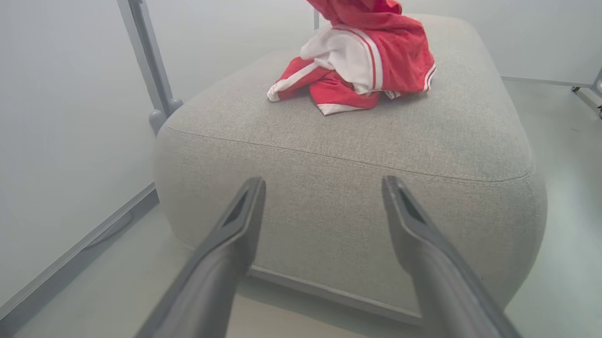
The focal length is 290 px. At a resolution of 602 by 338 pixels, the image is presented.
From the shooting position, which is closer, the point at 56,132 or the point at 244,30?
the point at 56,132

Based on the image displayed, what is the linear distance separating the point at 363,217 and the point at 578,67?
1306mm

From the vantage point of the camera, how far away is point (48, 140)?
507 millimetres

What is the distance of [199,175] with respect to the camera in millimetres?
400

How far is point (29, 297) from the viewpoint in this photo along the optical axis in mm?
578

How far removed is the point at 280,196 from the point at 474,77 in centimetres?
35.0

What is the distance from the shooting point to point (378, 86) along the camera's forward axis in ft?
1.13

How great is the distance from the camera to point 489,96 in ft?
1.24

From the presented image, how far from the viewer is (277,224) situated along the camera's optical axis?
1.265 feet

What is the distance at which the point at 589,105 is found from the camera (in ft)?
3.28

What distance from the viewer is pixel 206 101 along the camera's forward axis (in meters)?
0.45

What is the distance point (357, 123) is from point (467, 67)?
26.8 cm

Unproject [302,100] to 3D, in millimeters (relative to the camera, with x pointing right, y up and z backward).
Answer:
(2, 93, -393)

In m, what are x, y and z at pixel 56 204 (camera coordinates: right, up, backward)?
(-0.435, -0.063, -0.550)

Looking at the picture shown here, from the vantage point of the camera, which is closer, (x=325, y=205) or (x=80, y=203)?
(x=325, y=205)

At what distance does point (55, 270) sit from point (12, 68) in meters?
0.37

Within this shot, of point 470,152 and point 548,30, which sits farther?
point 548,30
